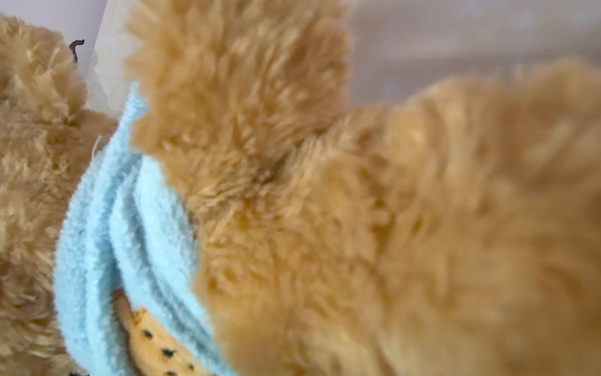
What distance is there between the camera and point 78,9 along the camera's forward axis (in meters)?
0.545

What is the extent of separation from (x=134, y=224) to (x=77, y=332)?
42 mm

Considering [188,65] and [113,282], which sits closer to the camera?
[188,65]

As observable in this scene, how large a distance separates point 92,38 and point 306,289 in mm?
702

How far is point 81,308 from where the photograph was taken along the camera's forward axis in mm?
91

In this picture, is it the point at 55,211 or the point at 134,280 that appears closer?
the point at 134,280

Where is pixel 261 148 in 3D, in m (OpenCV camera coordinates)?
(-0.009, -0.007, 0.065)

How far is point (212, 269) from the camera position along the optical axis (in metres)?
0.070

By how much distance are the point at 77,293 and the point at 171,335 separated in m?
0.035

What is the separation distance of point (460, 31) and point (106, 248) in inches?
5.51

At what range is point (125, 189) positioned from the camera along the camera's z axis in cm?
8.6

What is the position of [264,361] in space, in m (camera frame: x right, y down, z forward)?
(-0.008, 0.035, 0.068)

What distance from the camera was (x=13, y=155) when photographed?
10.4 centimetres

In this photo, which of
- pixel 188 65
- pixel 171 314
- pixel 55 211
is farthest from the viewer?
pixel 55 211

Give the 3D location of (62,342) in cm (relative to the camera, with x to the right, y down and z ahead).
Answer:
(-8.4, 5.1, 10.2)

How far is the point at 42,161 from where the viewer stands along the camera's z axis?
0.346ft

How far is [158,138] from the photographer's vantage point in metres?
0.064

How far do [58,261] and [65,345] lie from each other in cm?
2.7

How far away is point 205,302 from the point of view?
70mm

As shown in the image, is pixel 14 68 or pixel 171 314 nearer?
pixel 171 314

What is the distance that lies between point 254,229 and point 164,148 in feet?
0.082

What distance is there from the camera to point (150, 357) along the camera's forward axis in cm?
9.1

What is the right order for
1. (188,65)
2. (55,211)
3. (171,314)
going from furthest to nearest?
1. (55,211)
2. (171,314)
3. (188,65)
